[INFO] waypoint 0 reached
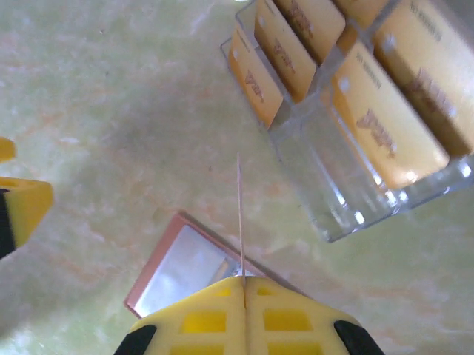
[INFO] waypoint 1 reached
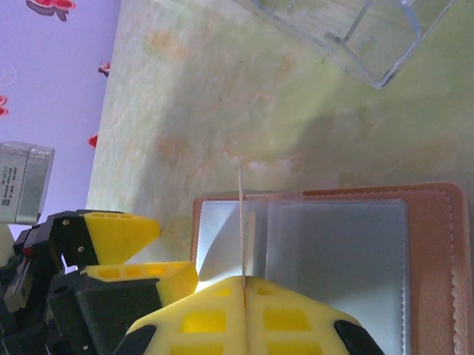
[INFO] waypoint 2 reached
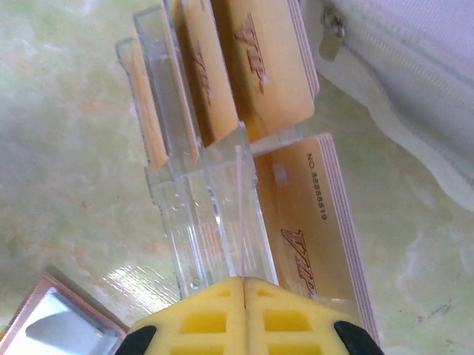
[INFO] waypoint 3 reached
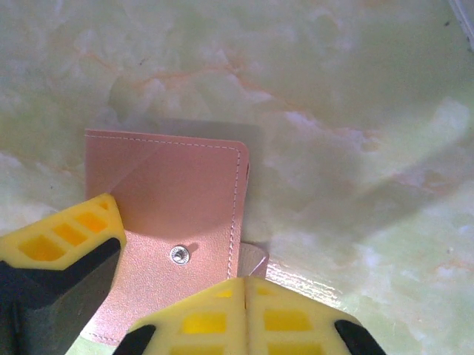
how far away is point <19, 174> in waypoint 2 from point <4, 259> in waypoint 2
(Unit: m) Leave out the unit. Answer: 0.073
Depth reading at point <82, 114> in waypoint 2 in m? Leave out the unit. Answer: 0.231
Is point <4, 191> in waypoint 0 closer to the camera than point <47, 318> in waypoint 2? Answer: yes
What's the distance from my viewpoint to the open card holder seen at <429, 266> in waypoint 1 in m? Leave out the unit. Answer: 0.089
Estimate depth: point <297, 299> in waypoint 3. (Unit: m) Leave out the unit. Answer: 0.074
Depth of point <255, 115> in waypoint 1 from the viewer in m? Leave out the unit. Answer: 0.176
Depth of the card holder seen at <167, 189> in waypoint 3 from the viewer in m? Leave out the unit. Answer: 0.129
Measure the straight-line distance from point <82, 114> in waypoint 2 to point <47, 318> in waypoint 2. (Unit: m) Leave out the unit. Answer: 0.172
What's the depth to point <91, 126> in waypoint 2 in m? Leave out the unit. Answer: 0.230
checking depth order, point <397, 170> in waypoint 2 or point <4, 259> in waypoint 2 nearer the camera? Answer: point <397, 170> in waypoint 2
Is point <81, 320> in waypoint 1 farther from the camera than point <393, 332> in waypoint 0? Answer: no
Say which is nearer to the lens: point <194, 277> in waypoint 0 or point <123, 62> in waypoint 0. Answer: point <194, 277> in waypoint 0
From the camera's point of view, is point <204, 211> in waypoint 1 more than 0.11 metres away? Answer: yes
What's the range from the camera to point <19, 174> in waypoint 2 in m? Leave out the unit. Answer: 0.238
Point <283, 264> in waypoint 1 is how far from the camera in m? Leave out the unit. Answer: 0.134
